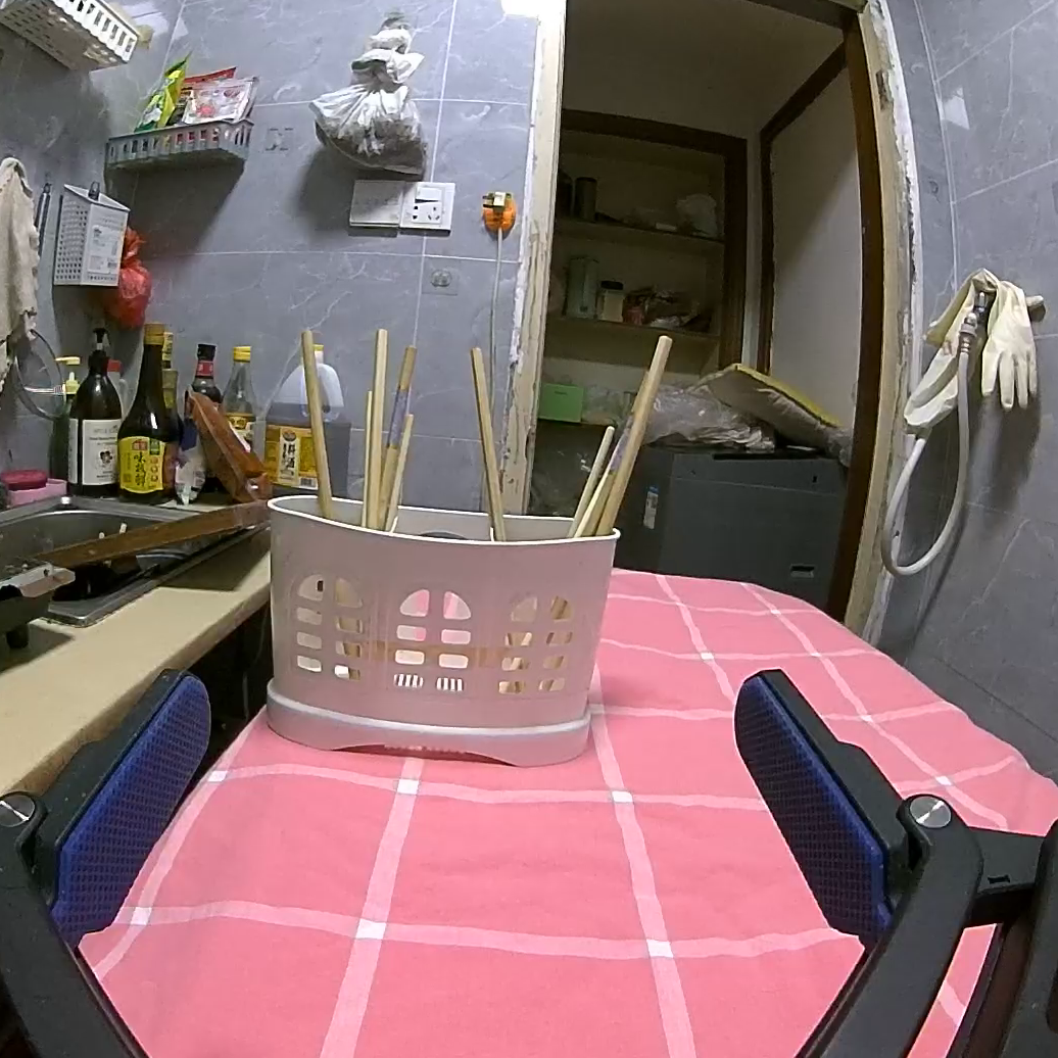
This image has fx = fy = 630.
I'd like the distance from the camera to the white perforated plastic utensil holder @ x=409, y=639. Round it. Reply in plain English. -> It's roughly 31 cm from the lens.
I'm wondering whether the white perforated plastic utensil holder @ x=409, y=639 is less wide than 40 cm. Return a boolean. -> true
